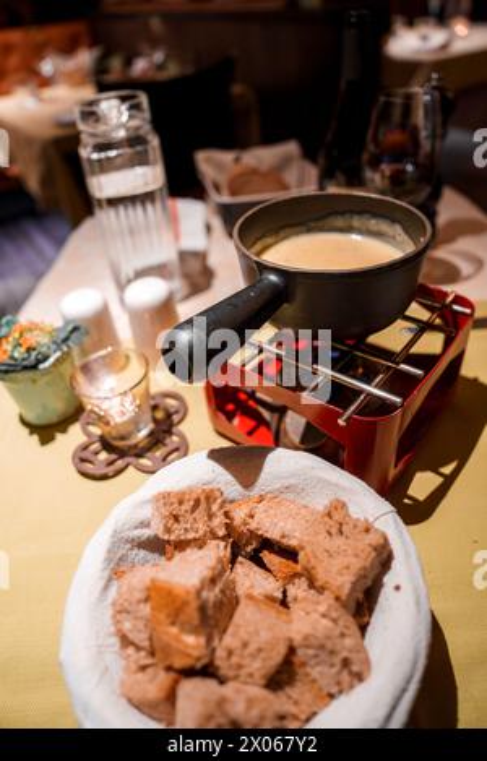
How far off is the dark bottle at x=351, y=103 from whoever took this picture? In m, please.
Looks like 0.908 metres.

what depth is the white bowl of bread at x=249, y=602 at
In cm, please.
47.8 centimetres, roughly.

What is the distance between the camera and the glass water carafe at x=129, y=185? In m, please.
That's 0.908 metres.

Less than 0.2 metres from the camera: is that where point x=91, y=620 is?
no

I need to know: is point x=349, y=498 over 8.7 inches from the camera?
yes

